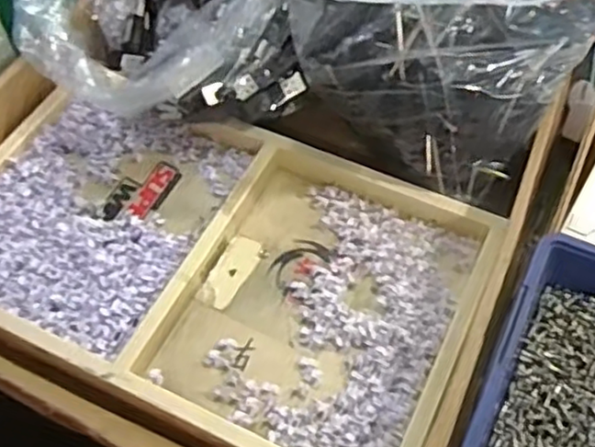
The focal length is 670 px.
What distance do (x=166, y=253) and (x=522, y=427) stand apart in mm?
231

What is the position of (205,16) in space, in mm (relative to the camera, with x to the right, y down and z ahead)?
(-59, -132, 438)

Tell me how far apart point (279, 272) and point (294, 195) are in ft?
0.195

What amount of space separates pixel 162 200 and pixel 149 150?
43 millimetres

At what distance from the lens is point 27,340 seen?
0.386 metres

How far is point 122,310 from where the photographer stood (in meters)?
0.399

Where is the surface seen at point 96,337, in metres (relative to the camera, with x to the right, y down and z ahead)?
(-0.116, 0.066, 0.392)

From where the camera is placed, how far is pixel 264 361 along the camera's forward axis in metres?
0.386

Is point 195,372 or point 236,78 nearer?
point 195,372

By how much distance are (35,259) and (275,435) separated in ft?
0.611

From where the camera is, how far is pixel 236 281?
1.374 feet

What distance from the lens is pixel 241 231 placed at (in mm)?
437

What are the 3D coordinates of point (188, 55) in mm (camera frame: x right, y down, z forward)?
(-69, -106, 435)

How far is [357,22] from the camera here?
38.5 cm

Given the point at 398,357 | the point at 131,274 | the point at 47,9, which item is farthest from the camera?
the point at 47,9

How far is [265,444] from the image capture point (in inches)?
13.54

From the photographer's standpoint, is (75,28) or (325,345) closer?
(325,345)

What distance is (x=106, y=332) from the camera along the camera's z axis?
1.289ft

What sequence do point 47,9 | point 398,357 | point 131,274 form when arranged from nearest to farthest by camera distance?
point 398,357 → point 131,274 → point 47,9

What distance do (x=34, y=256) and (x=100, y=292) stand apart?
5.2 cm

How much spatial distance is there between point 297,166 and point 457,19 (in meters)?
0.138

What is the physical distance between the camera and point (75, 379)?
373mm

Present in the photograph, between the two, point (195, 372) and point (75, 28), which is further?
point (75, 28)
